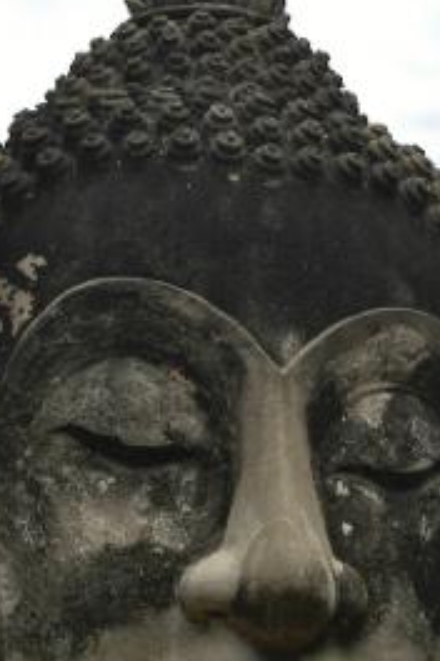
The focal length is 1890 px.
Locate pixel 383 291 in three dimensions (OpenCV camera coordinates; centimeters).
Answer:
(33, -8, 382)

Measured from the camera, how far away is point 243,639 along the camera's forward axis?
3481mm

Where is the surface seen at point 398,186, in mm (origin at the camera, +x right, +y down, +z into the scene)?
(376, -302, 3996)

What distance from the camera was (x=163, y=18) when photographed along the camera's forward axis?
426cm

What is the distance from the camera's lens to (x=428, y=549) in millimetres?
3767

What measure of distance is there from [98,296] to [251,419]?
0.39 meters

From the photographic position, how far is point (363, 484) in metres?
3.70

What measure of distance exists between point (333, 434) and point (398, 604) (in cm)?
36

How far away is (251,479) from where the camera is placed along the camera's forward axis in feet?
11.6

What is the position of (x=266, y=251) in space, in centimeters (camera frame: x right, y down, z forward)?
(9, -16, 374)

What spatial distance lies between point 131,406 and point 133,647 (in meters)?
0.45

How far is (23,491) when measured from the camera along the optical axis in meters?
3.65

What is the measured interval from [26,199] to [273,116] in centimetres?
54

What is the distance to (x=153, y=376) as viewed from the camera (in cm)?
363

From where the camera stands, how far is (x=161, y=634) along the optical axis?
138 inches

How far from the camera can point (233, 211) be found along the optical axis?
12.4 feet

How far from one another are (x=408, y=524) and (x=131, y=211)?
0.83 meters

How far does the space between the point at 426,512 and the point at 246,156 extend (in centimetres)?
80
